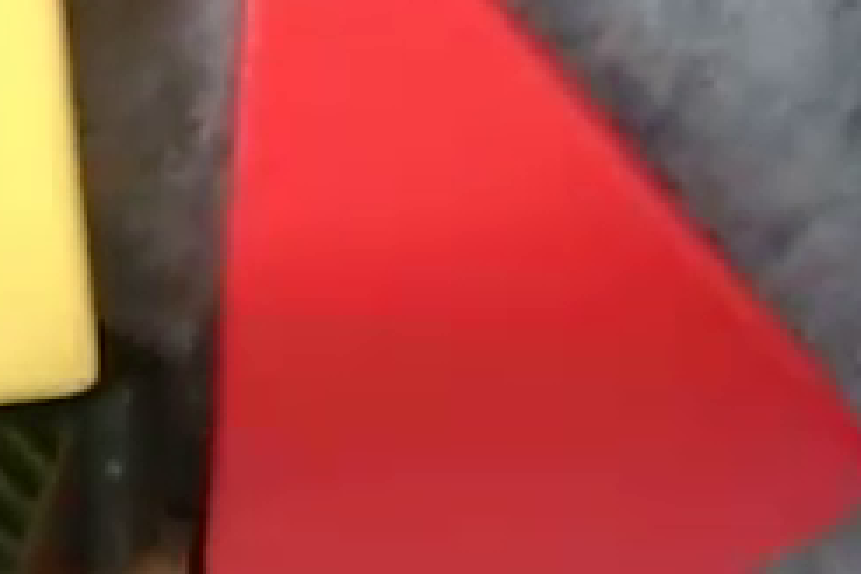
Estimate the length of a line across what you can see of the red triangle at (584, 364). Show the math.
Physical span ≈ 4.3 cm
Edge pixels: (220, 339), (831, 381)
Apparent span = √((831 - 220)² + (381 - 339)²) = 612 px
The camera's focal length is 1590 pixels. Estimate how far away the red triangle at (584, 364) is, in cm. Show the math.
Distance = focal length · physical span / apparent span = 1590 · 4.3 / 612 = 11.2 cm
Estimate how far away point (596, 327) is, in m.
0.111
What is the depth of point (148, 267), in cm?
12.0
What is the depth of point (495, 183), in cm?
10.6
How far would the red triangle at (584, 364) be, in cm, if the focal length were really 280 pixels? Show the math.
Distance = focal length · physical span / apparent span = 280 · 4.3 / 612 = 2.0 cm
